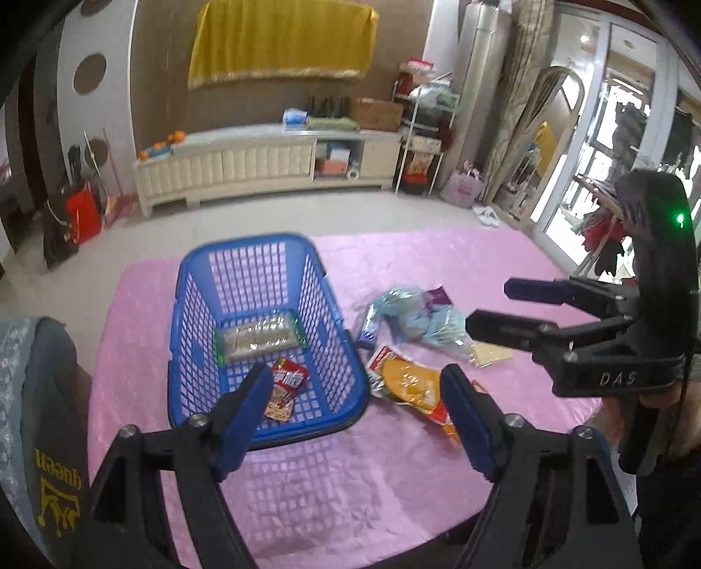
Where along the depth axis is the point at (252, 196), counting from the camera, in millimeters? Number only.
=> 1470
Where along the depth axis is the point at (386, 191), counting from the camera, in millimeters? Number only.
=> 1747
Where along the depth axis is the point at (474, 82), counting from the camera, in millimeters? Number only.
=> 1262
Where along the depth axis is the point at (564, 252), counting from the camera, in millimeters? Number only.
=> 1499
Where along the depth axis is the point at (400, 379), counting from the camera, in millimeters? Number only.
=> 339
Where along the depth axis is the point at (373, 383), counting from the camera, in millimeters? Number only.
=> 336
